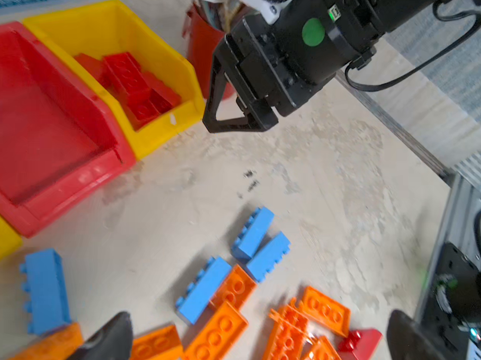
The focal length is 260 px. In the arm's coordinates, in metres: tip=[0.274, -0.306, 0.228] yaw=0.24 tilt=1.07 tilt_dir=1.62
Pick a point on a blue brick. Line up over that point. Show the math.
Blue brick: at (44, 291)
Spot straight below the gripper: (186, 343)
Offset right in the picture ≈ -0.127 m
Offset up in the picture ≈ 0.034 m
Picture right, in the arm's axes = (cos(yaw), sin(yaw)) = (cos(0.24), sin(0.24)) = (0.971, 0.238)
Picture up, in the arm's axes = (-sin(yaw), cos(yaw)) = (-0.238, 0.971)
Move = offset right · picture right + offset up · picture up = -0.127 · (0.971, 0.238) + 0.034 · (-0.238, 0.971) = (-0.131, 0.003) m
New position = tip + move = (0.274, -0.306) + (-0.131, 0.003) = (0.143, -0.303) m
Length of the move = √((-0.131)² + 0.003²) = 0.131 m
Lined up before moving (within 0.02 m)? 0.131 ≥ 0.02, so no
